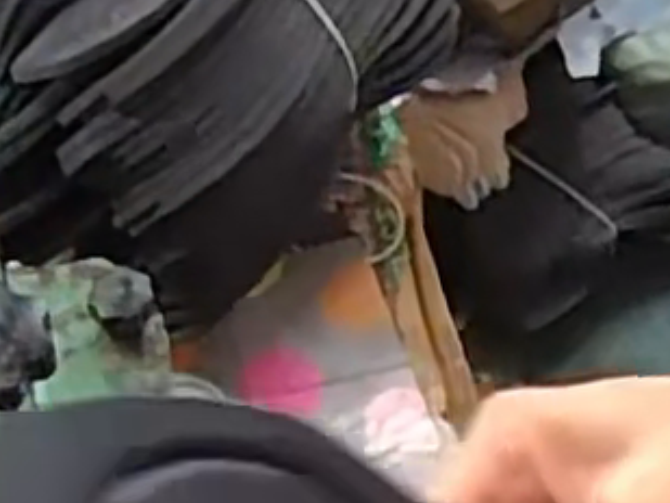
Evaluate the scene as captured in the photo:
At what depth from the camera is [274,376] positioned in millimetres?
739

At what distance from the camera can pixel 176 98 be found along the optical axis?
25.16 inches

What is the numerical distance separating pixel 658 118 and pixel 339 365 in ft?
2.963

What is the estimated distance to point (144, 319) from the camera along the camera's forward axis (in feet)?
1.632

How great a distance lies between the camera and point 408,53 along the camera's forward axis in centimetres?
75.2

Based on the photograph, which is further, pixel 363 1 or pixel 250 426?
pixel 363 1

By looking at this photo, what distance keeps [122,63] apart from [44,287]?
156 mm

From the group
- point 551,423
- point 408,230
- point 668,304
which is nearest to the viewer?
point 551,423

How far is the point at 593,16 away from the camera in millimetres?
1449

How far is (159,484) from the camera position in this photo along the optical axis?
0.968 feet

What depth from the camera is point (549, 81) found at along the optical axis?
4.696 ft

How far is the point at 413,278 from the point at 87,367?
323mm

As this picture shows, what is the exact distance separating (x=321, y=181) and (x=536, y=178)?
74.5 cm

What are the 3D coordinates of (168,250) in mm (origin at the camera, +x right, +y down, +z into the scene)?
(-81, -1, 660)

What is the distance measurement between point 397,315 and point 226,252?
0.407ft

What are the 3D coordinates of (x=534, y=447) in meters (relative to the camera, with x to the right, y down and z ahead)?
(0.051, 0.050, 0.352)

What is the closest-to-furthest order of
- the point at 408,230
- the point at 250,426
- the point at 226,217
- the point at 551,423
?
the point at 250,426, the point at 551,423, the point at 226,217, the point at 408,230

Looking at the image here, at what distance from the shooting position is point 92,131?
61.9 cm

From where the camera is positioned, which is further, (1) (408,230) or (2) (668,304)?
(2) (668,304)

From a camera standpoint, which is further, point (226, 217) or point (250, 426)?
point (226, 217)

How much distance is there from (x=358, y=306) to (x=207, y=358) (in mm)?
95

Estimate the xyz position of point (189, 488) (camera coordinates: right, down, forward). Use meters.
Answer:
(-0.032, 0.051, 0.299)

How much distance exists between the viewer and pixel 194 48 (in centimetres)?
65.3
